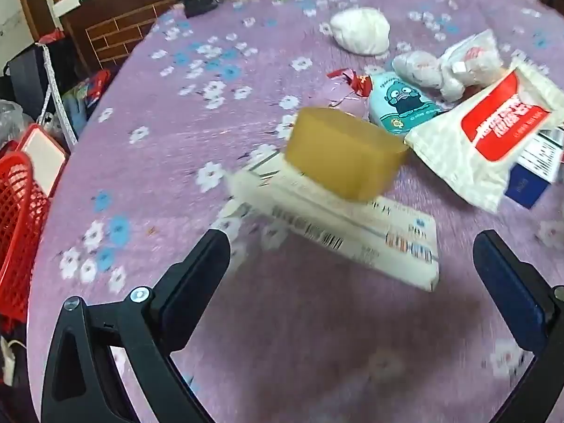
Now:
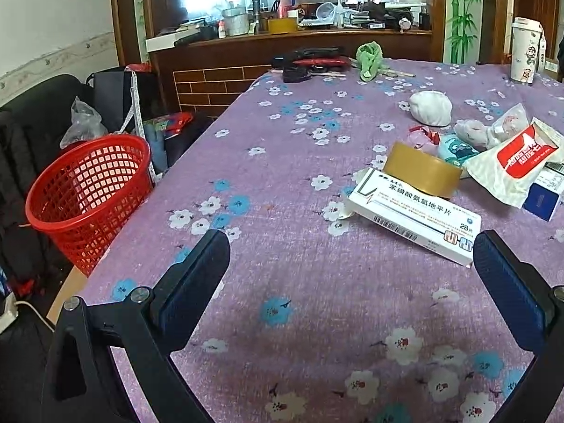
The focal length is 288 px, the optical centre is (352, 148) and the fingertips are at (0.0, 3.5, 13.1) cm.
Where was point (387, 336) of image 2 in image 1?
out of view
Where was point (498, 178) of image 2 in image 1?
[463, 158]
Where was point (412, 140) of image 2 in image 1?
[328, 94]
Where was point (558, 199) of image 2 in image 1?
[548, 186]
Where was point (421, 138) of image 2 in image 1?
[340, 91]
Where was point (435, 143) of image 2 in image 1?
[363, 95]
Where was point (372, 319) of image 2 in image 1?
[288, 404]
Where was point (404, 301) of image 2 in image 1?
[328, 374]
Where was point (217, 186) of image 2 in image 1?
[99, 203]
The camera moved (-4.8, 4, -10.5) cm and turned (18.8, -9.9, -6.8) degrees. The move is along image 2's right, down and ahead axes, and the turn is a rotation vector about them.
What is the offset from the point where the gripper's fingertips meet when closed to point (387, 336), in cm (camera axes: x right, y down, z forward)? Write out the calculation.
Match in image 1: out of view, so can't triangulate
Estimated depth ≈ 15.2 cm
Right of the camera ≈ 2.2 cm
Down from the camera ≈ 11.8 cm
From the fingertips = (right, down, depth) - fingertips = (2.2, 11.8, 15.2) - (0.0, 3.5, 13.1) = (2.2, 8.3, 2.1) cm
Would the fingertips close on that exact spot? no
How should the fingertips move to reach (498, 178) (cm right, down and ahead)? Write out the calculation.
Match in image 1: (463, 158)
Lens distortion: significant, but it mostly cancels in the depth
With the camera's turn undone = (463, 158) rotated by (-18.8, 9.9, 6.8) degrees = (529, 282)
Parallax in y = 282 - 178 = 104 px
Pixels from centre = 282 - 148 = 134 px
Depth = (focal length · move down - pixels from centre · move ahead) / parallax = (288 · 4 - 134 · (-10.5)) / 104 = (1152 - (-1407)) / 104 = 2559 / 104 = 24.6 cm
Right of the camera ≈ 13.9 cm
Down from the camera ≈ 2.9 cm
From the fingertips = (right, down, depth) - fingertips = (13.9, 2.9, 24.6) - (0.0, 3.5, 13.1) = (13.9, -0.6, 11.5) cm
Would the fingertips close on that exact spot? no
